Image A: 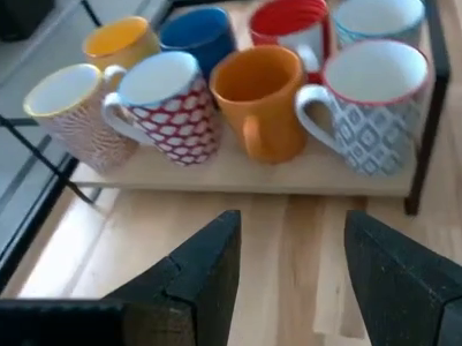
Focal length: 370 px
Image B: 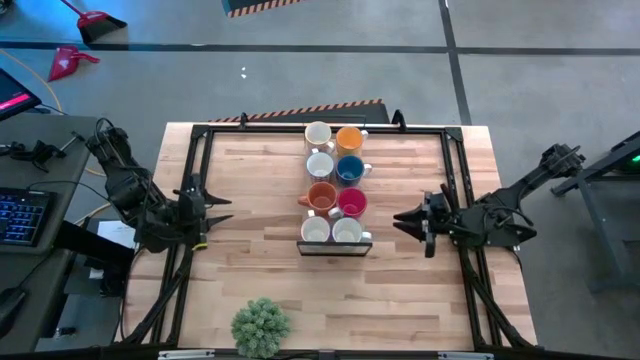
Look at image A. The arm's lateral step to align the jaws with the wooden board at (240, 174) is 4 cm left.
